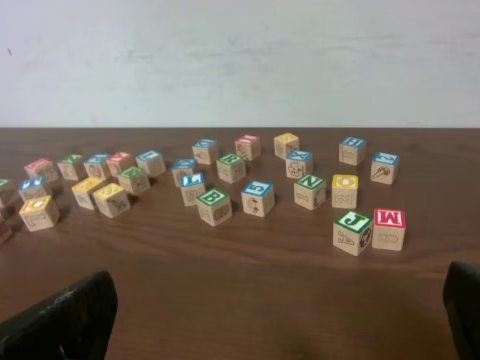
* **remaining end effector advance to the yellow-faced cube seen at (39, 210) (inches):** 11
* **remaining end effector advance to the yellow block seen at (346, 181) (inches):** 11
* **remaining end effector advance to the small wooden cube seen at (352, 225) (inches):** 8
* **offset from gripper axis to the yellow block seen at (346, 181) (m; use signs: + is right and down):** (0.09, 0.10)
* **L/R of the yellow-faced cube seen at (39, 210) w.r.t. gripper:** left
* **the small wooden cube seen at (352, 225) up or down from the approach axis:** down
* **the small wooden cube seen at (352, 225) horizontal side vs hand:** right
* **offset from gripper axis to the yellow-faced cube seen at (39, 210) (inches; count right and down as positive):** (-11, 5)
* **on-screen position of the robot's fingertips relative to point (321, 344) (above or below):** above
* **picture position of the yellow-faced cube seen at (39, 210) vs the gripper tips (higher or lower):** higher
